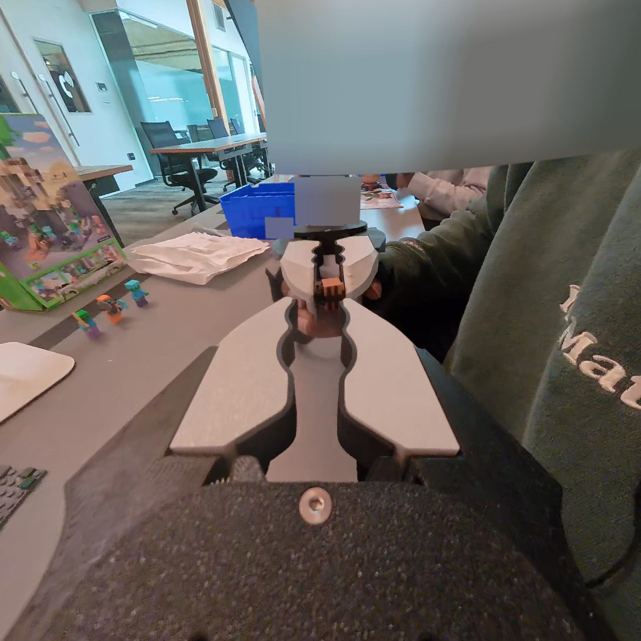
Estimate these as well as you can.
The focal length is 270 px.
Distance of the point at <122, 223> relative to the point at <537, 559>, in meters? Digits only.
4.371
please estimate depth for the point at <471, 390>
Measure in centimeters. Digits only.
21.9
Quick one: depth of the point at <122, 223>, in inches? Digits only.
133.1
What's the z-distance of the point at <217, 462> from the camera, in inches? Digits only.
2.4
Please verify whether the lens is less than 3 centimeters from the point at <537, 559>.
nope
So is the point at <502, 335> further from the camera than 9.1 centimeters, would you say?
yep
